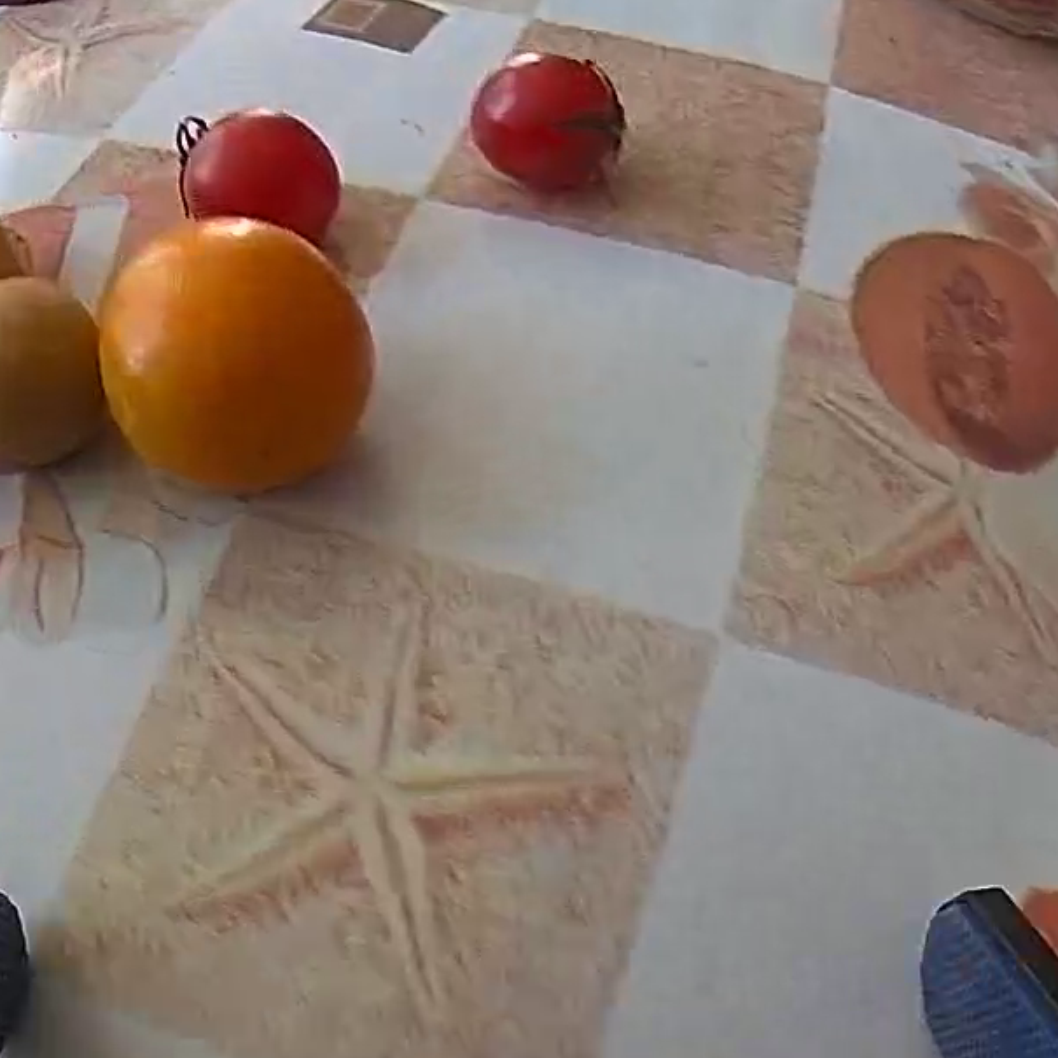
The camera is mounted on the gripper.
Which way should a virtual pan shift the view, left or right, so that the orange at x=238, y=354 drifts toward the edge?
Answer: Right.
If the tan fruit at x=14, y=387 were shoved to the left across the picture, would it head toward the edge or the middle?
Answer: The edge.
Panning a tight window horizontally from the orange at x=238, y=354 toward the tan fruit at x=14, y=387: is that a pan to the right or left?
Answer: Left.
